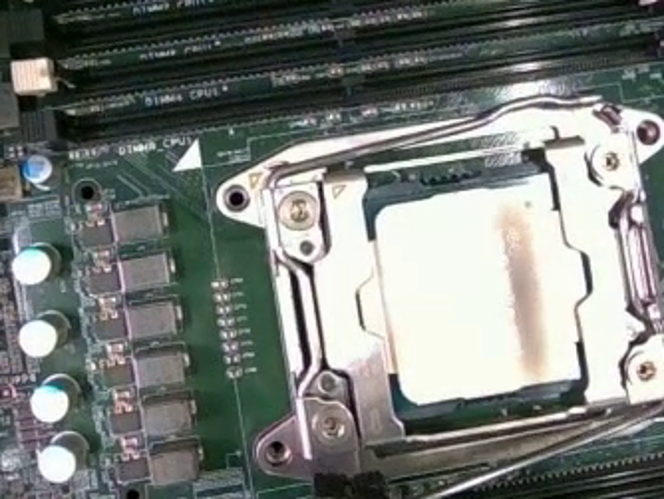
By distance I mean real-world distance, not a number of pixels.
Euclidean distance the spot at pixel (313, 317) to the spot at pixel (261, 223): 23mm
depth reading for the socket @ (462, 267): 170mm
measured depth of the spot at pixel (185, 187): 171mm
